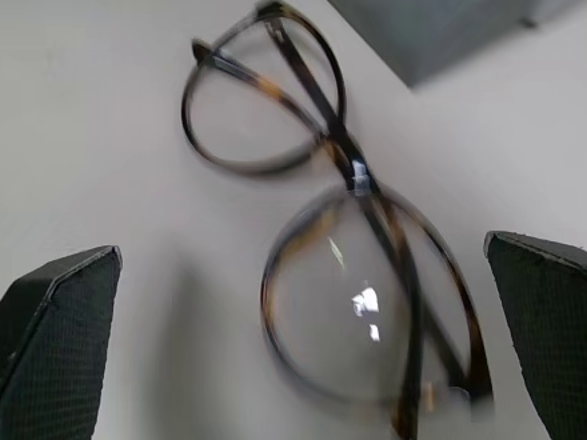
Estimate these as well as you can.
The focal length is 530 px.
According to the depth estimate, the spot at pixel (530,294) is 89 millimeters from the camera.
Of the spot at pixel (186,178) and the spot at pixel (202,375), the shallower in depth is the spot at pixel (202,375).
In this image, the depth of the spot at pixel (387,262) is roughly 149 millimeters.
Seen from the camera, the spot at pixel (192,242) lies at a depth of 140 millimeters.
